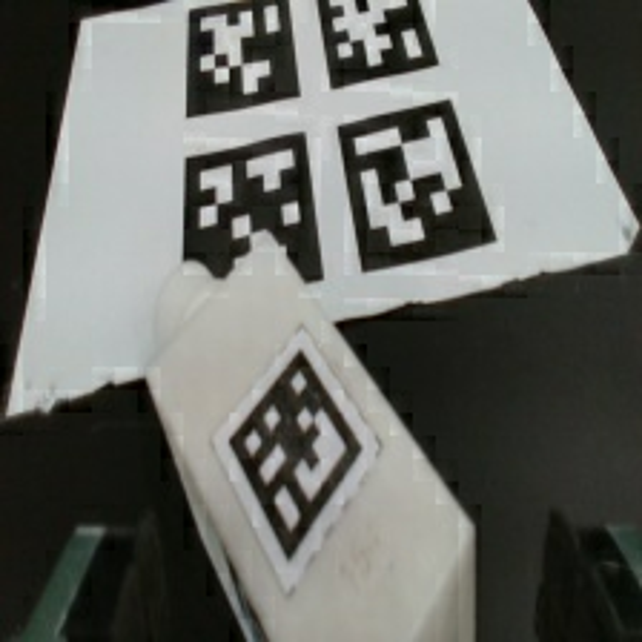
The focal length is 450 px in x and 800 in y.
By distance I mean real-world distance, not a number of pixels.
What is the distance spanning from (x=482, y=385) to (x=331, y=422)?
6.2 centimetres

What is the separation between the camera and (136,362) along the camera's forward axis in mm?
143

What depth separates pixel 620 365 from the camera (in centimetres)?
13.7

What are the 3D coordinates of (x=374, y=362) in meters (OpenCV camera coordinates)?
(0.015, 0.008, 0.140)

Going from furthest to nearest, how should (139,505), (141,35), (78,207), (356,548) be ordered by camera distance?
1. (141,35)
2. (78,207)
3. (139,505)
4. (356,548)

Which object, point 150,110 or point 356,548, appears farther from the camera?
point 150,110

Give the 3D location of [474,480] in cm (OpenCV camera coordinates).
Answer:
(4.1, 2.5, 12.4)

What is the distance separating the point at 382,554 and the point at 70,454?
0.10m

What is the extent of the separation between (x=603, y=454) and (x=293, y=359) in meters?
0.09

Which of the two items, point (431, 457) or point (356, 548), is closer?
point (356, 548)

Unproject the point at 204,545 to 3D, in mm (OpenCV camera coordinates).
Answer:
(-32, 34, 120)

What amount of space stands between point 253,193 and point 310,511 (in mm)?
98

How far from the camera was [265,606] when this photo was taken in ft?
0.27

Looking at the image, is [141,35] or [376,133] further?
[141,35]

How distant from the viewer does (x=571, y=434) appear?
129 mm

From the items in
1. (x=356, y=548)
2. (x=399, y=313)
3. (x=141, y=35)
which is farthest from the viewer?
(x=141, y=35)

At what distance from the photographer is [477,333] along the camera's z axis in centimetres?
14.3

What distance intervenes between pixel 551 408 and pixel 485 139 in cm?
7.1

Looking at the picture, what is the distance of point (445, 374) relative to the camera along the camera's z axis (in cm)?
13.7

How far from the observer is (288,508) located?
0.09 metres

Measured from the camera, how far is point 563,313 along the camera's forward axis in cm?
14.5

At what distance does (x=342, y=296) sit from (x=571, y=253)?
0.08 m

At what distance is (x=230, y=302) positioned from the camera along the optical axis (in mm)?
107
